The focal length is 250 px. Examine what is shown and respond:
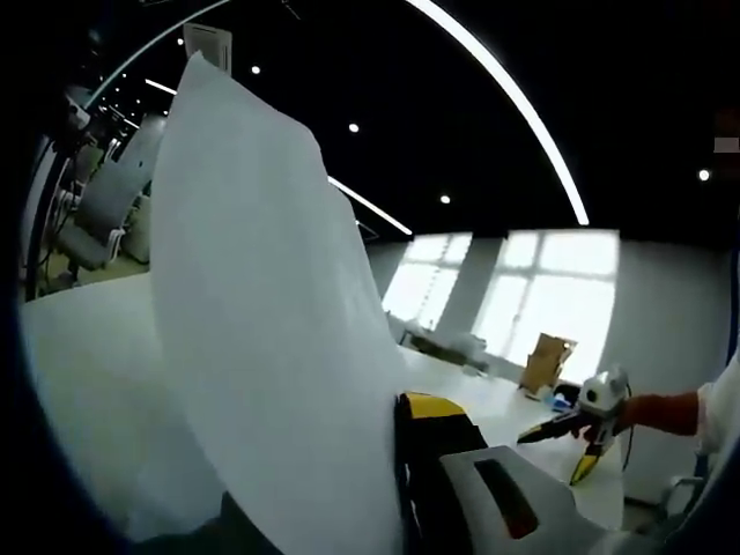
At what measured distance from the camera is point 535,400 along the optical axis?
101.0cm

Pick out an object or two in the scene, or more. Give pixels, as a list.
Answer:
- lifted sheet (266, 335)

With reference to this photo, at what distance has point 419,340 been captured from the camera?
322.6cm

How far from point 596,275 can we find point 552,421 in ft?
8.493

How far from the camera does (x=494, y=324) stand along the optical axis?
9.483 ft

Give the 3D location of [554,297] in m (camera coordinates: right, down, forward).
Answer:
(1.861, 0.219, 2.356)

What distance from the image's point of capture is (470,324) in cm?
316.8

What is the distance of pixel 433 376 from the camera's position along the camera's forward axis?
0.746 meters

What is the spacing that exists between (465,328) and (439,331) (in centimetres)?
45.8

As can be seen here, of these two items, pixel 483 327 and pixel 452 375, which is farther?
pixel 483 327

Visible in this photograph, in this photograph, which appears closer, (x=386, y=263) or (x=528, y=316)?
(x=528, y=316)

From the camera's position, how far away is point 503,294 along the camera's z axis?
297.4cm

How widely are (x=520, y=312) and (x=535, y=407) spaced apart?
6.952ft

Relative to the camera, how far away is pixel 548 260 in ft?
8.550

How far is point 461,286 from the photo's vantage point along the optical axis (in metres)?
3.601

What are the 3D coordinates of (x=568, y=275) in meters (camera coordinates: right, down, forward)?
(2.038, -0.033, 2.298)

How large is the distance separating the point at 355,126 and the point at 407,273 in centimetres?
310.7

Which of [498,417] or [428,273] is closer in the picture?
[498,417]
